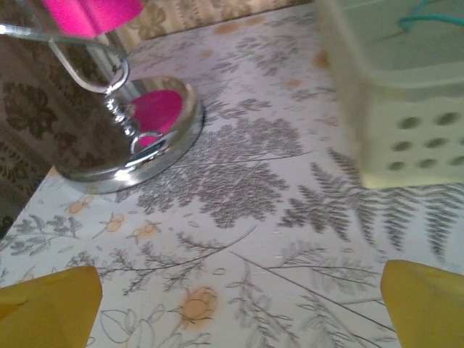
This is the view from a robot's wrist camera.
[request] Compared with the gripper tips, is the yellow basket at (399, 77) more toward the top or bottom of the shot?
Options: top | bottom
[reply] top
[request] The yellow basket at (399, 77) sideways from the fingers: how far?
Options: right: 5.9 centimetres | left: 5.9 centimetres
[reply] right: 5.9 centimetres
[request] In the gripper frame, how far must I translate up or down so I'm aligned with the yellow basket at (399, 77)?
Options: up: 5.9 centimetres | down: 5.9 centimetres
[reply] up: 5.9 centimetres
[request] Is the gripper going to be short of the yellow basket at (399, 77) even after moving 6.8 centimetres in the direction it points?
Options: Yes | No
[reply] No
